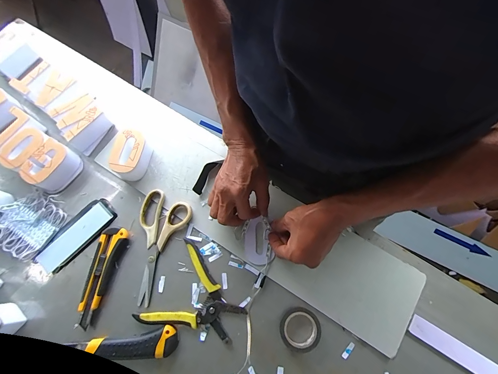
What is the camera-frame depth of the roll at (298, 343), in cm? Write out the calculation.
Edges: (300, 306), (300, 352)
Actual size parallel to the image plane ≈ 6.9 cm
Size in the image = 352 − 306 = 46 px
Focal length ≈ 270 px
Distance = focal length × actual size / size in the image = 270 × 6.9 / 46 = 40.5 cm
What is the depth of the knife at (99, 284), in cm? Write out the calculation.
Edges: (124, 228), (78, 325)
Actual size parallel to the image plane ≈ 17.7 cm
Size in the image = √((124 − 78)² + (325 − 228)²) = 107 px
Distance = focal length × actual size / size in the image = 270 × 17.7 / 107 = 44.7 cm
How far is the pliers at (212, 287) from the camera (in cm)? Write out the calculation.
Edges: (192, 242), (138, 322)
Actual size parallel to the image plane ≈ 15.2 cm
Size in the image = √((192 − 138)² + (322 − 242)²) = 97 px
Distance = focal length × actual size / size in the image = 270 × 15.2 / 97 = 42.3 cm
